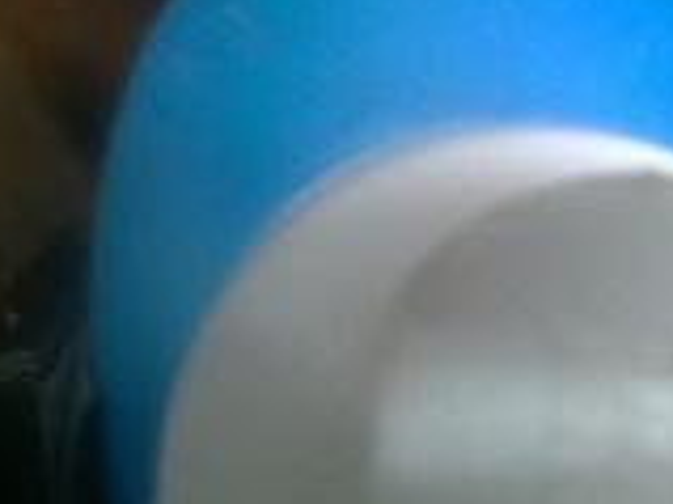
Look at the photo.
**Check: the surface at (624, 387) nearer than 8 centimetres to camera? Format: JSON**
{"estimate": true}

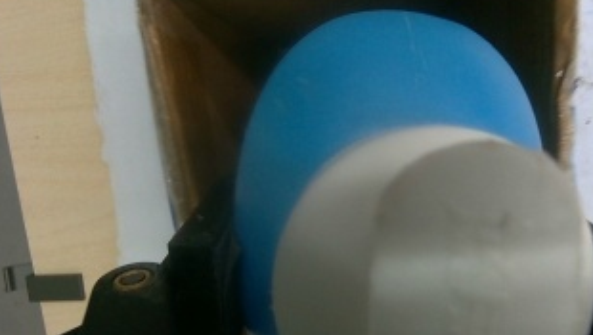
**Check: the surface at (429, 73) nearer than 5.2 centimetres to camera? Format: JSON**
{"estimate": false}

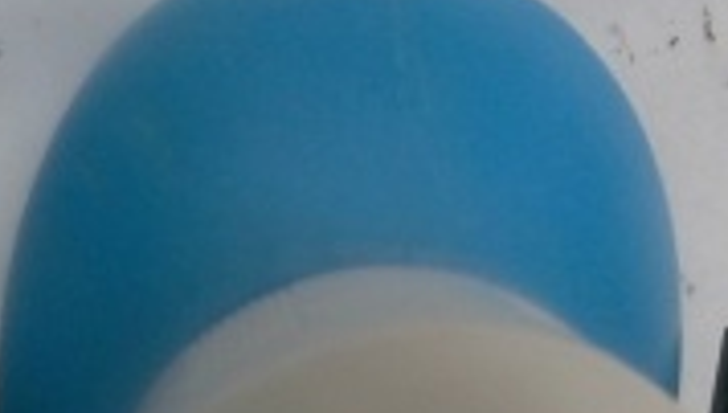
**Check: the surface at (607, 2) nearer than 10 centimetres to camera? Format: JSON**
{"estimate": false}

